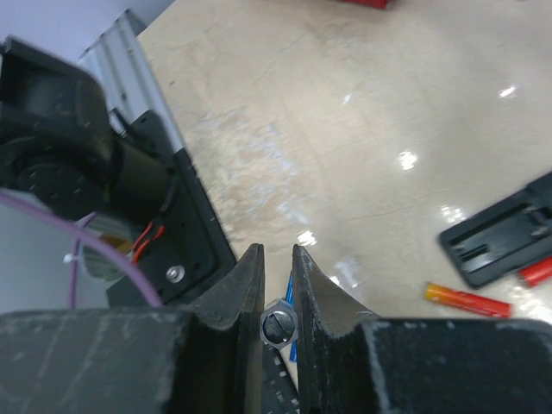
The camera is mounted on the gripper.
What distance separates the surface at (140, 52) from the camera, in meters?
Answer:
0.418 meters.
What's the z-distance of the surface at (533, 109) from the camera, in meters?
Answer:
0.207 meters.
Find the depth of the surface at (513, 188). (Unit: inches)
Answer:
7.9 inches.
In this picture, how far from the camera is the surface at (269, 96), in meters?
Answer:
0.305 meters.
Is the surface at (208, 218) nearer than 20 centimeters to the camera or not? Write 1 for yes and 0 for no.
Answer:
0
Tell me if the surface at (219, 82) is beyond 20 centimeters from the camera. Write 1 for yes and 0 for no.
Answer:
1
